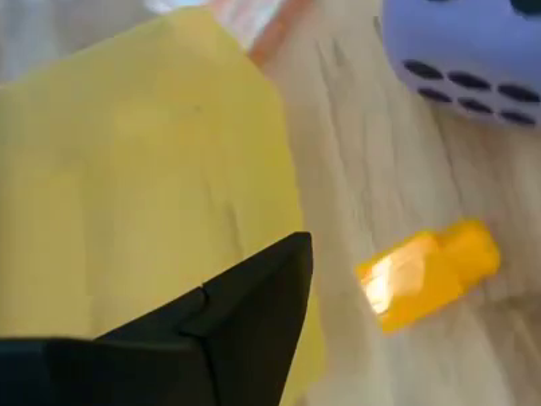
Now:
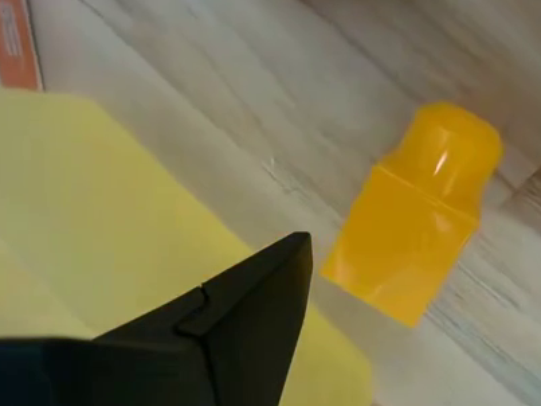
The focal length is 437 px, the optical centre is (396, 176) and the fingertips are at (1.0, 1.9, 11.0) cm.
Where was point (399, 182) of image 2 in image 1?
[433, 245]
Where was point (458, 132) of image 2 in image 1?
[479, 238]
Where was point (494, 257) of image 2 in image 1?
[453, 337]
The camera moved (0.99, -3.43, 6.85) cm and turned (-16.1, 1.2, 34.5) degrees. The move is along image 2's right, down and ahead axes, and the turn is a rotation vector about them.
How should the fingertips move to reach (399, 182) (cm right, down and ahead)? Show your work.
Match in image 1: (433, 245)
Lens distortion: small
Without the rotation = (433, 245) rotated by (16.1, -1.2, -34.5) degrees = (421, 98)
Shift in y = 98 − 182 = -84 px
Pixels from centre = 98 − 176 = -78 px
Depth = (focal length × move down − pixels from centre × move ahead) ÷ shift = (437 × (-3.43) − (-78) × 6.85) ÷ (-84) = (-1498.91 − (-534.3)) ÷ (-84) = -964.61 ÷ (-84) = 11.5 cm
Right of the camera = (x − centre x) × depth ÷ focal length = (399 − 396) × 11.5 ÷ 437 = 0.1 cm
Down from the camera = (y − centre y) × depth ÷ focal length = (182 − 176) × 11.5 ÷ 437 = 0.2 cm
From the fingertips = (right, down, depth) − fingertips = (0.1, 0.2, 11.5) − (1.0, 1.9, 11.0) = (-0.9, -1.7, 0.5) cm
Between the fingers? maybe
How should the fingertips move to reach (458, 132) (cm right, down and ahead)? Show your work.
Match in image 1: (479, 238)
Lens distortion: small
Without the rotation = (479, 238) rotated by (16.1, -1.2, -34.5) degrees = (456, 66)
Shift in y = 66 − 132 = -66 px
Pixels from centre = 66 − 176 = -110 px
Depth = (focal length × move down − pixels from centre × move ahead) ÷ shift = (437 × (-3.43) − (-110) × 6.85) ÷ (-66) = (-1498.91 − (-753.5)) ÷ (-66) = -745.41 ÷ (-66) = 11.3 cm
Right of the camera = (x − centre x) × depth ÷ focal length = (458 − 396) × 11.3 ÷ 437 = 1.6 cm
Down from the camera = (y − centre y) × depth ÷ focal length = (132 − 176) × 11.3 ÷ 437 = -1.1 cm
From the fingertips = (right, down, depth) − fingertips = (1.6, -1.1, 11.3) − (1.0, 1.9, 11.0) = (0.6, -3.0, 0.3) cm
Between the fingers? no
